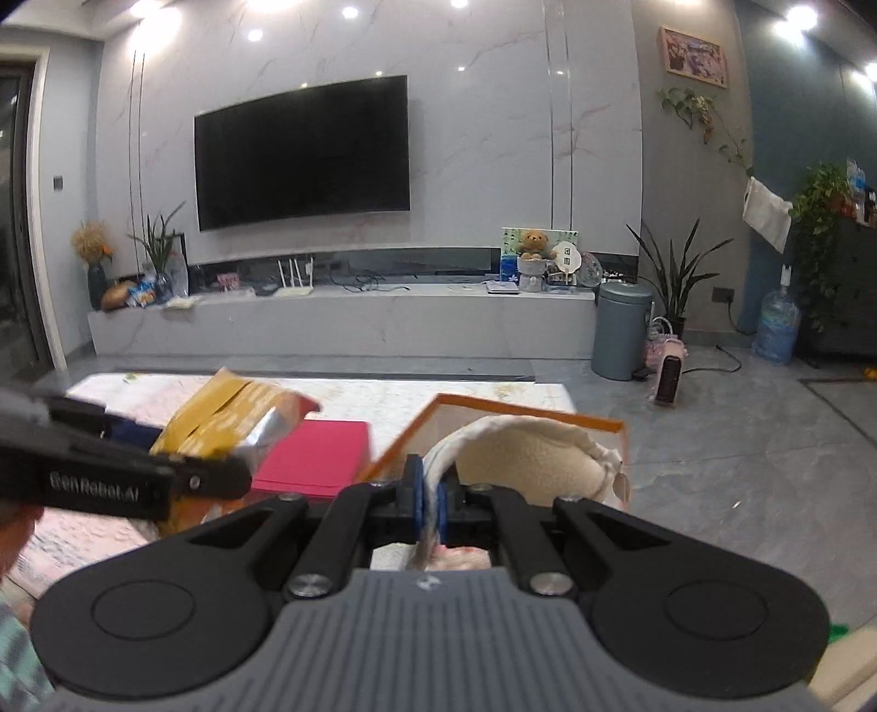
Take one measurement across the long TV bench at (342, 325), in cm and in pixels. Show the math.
Actual size ≈ 30.5 cm
Edges: (342, 290), (342, 357)
Size in the image = 357 − 290 = 67 px
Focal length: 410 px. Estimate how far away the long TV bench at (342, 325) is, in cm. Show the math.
Depth = focal length × actual size ÷ size in the image = 410 × 30.5 ÷ 67 = 186.6 cm
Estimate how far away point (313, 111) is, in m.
1.528
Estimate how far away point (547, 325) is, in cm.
172.3
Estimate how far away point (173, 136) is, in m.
1.644
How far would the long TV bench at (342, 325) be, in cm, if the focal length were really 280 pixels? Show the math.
Depth = focal length × actual size ÷ size in the image = 280 × 30.5 ÷ 67 = 127.5 cm
